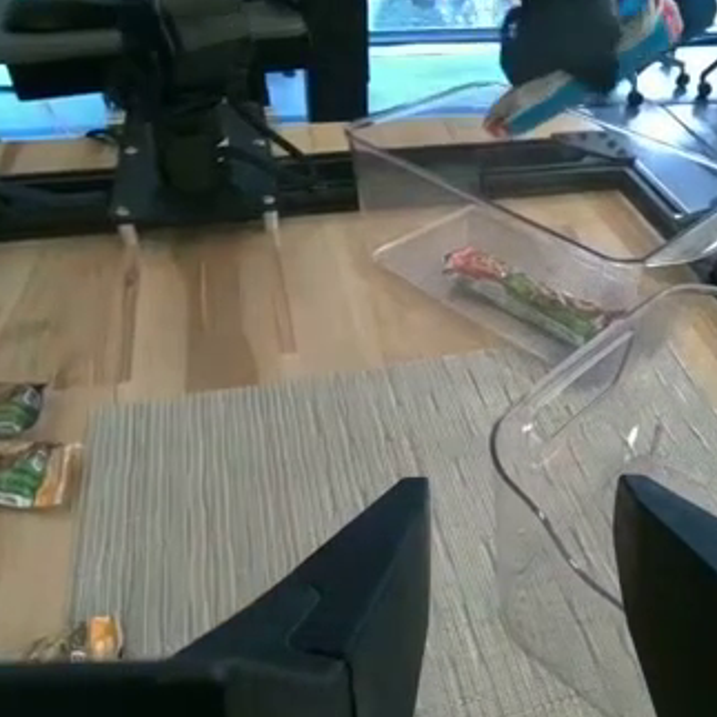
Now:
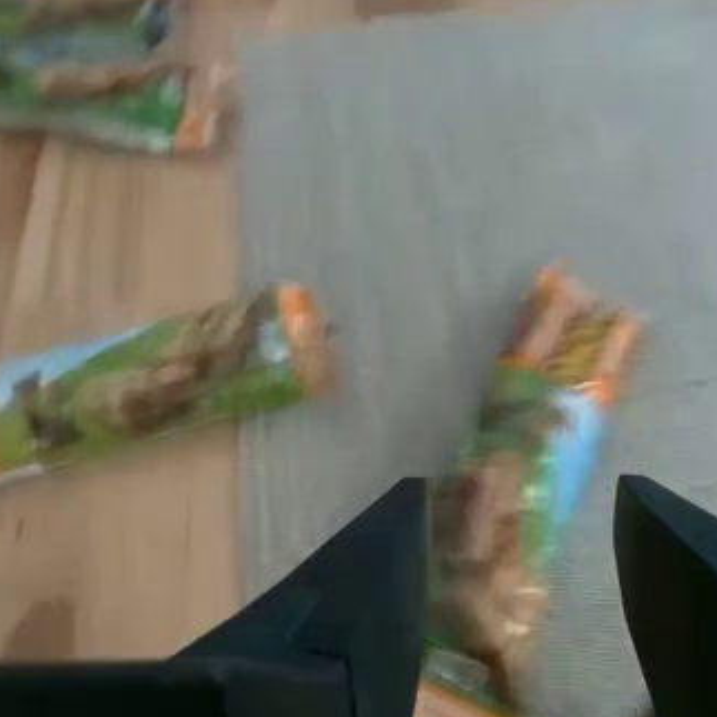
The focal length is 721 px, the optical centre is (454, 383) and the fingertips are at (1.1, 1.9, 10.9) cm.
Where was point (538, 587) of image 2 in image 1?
out of view
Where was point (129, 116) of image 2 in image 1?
[3, 484]
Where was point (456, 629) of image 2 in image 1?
out of view
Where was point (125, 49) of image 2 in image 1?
[4, 433]
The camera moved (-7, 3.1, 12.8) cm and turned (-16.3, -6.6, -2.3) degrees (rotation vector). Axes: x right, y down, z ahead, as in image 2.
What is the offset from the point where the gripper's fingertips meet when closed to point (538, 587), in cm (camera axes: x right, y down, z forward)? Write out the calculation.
In image 1: out of view, so can't triangulate
Depth by eye: about 15.9 cm
Right of the camera = (x - centre x) * depth / focal length = (538 - 454) * 15.9 / 721 = 1.9 cm
Down from the camera = (y - centre y) * depth / focal length = (587 - 383) * 15.9 / 721 = 4.5 cm
From the fingertips = (right, down, depth) - fingertips = (1.9, 4.5, 15.9) - (1.1, 1.9, 10.9) = (0.8, 2.6, 5.0) cm
Between the fingers? no
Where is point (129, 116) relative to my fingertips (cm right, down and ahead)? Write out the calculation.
In image 1: (3, 484)
Lens distortion: small
Corrected for the turn = (3, 484) rotated by (16.3, 6.6, 2.3) degrees = (110, 262)
Shift in y = 262 - 116 = 146 px
Pixels from centre = 262 - 383 = -121 px
Depth = (focal length * move down - pixels from centre * move ahead) / shift = (721 * 3.1 - (-121) * 12.8) / 146 = (2235.1 - (-1548.8)) / 146 = 3783.9 / 146 = 25.9 cm
Right of the camera = (x - centre x) * depth / focal length = (129 - 454) * 25.9 / 721 = -11.7 cm
Down from the camera = (y - centre y) * depth / focal length = (116 - 383) * 25.9 / 721 = -9.6 cm
From the fingertips = (right, down, depth) - fingertips = (-11.7, -9.6, 25.9) - (1.1, 1.9, 10.9) = (-12.8, -11.5, 15.0) cm
Between the fingers? no
